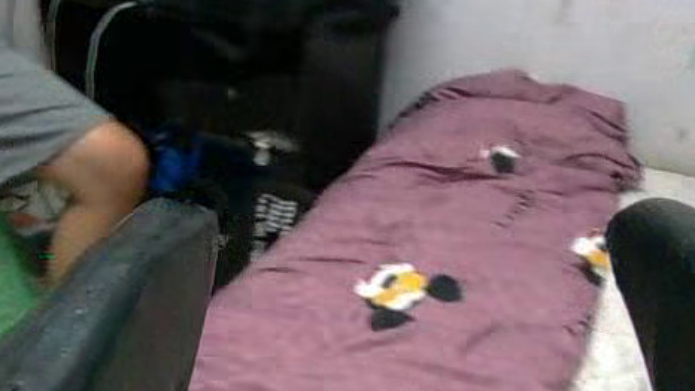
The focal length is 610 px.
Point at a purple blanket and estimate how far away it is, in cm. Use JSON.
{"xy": [387, 364], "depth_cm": 66.2}
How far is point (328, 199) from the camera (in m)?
1.004
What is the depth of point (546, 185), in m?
1.049
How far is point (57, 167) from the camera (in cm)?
92.9
